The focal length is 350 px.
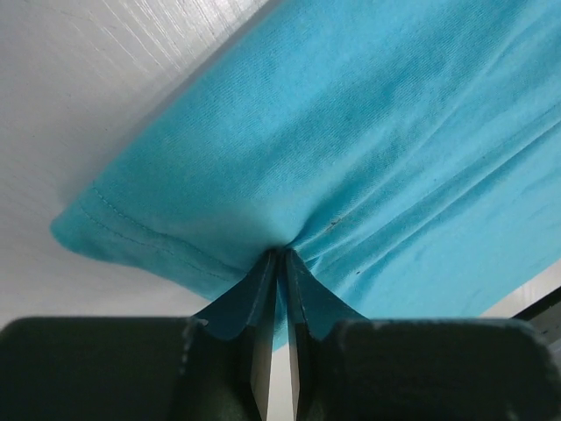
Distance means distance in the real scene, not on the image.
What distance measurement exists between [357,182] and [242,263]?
0.058m

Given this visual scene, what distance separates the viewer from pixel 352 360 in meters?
0.033

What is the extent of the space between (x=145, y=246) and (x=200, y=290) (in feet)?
0.109

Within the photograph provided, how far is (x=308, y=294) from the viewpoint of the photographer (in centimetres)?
9.4

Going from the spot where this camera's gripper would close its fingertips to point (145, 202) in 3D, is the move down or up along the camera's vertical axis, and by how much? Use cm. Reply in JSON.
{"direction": "up", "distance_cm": 2.2}

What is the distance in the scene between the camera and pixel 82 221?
111 millimetres

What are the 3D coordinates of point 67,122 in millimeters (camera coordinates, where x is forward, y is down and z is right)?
(88, -24, -55)

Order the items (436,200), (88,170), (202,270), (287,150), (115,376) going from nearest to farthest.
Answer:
(115,376) → (88,170) → (287,150) → (202,270) → (436,200)

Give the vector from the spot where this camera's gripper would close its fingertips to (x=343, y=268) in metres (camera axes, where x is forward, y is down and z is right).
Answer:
(0.020, 0.009, 0.032)

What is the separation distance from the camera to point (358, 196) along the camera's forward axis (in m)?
0.141

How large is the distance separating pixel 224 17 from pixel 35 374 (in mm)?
87

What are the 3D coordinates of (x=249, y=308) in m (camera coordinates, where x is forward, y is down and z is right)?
(0.084, 0.023, -0.008)

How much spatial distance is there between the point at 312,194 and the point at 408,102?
0.048 metres

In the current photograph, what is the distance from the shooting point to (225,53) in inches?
3.69

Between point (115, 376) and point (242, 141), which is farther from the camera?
point (242, 141)

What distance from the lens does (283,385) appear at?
234 millimetres

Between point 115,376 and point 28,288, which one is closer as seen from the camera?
point 115,376

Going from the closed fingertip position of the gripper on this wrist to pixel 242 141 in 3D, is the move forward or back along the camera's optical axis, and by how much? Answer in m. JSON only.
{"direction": "back", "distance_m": 0.038}

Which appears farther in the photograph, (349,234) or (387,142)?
(349,234)

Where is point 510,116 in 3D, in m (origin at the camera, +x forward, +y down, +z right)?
(0.146, -0.043, 0.098)

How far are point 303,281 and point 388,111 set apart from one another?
0.068 metres

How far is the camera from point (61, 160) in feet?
0.305

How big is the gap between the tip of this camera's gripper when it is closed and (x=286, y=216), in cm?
2.4

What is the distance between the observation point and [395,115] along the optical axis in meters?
0.125

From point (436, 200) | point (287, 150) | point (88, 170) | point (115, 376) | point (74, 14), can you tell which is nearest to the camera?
point (115, 376)

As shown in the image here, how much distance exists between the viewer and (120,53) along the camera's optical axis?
0.270 feet

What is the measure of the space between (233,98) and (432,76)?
0.072 meters
